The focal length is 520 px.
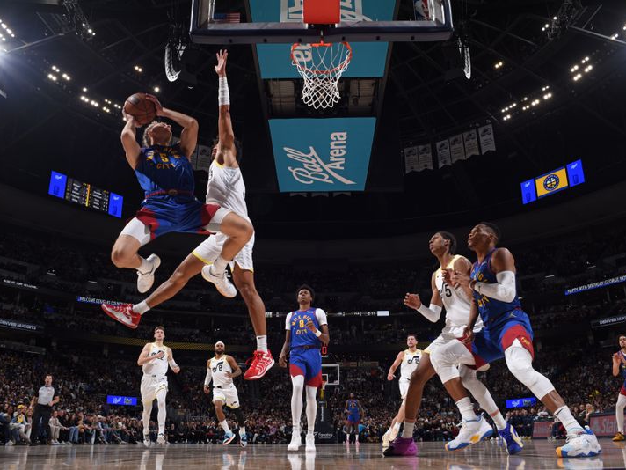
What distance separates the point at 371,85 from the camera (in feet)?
53.0

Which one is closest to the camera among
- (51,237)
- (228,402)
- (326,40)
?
(326,40)

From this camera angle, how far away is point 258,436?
23759mm

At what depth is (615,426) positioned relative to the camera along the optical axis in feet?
51.1

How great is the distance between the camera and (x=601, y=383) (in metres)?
27.1

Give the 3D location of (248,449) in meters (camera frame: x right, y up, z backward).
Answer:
(-1.24, -4.12, -10.09)

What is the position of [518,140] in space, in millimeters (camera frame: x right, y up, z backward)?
(12252, 5641, -31255)

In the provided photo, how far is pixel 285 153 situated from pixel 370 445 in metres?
9.74

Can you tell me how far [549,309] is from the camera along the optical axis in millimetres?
36070

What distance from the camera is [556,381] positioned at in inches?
1215

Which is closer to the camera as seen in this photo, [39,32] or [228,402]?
[228,402]

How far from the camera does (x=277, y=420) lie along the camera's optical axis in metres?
28.2

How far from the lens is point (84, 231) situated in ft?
116

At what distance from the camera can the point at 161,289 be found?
5.65 m

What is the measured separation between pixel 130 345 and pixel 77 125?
14796 mm

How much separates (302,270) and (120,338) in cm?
1400

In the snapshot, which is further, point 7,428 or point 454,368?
point 7,428

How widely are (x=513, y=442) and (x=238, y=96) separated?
2403 cm

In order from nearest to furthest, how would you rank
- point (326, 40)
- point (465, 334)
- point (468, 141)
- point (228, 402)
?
point (465, 334), point (326, 40), point (228, 402), point (468, 141)

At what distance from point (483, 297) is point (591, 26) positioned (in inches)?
849

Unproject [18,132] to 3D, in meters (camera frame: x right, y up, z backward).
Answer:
(-16.54, 5.76, -29.56)

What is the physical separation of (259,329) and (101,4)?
15327 mm

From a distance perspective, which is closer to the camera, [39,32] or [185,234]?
[39,32]
